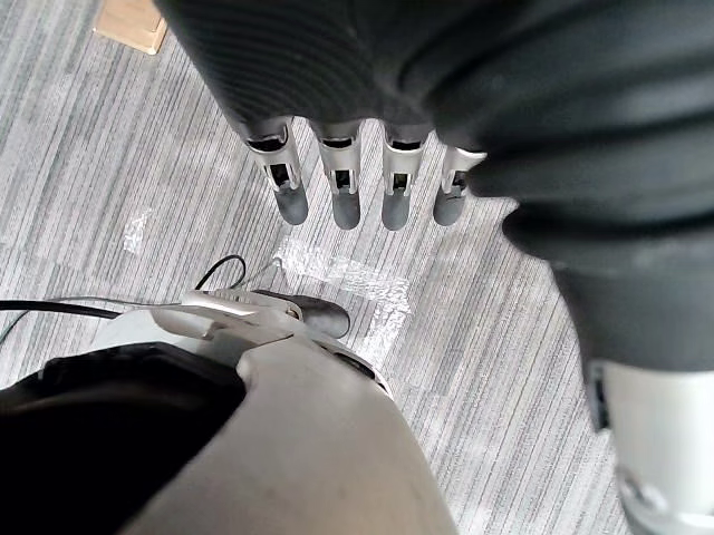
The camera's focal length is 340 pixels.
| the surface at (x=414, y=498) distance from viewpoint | 4.1in |
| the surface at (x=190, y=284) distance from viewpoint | 23.4in |
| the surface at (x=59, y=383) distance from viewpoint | 3.6in |
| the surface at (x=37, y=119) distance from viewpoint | 21.8in |
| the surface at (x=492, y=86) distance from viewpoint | 1.7in |
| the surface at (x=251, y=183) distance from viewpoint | 23.2in |
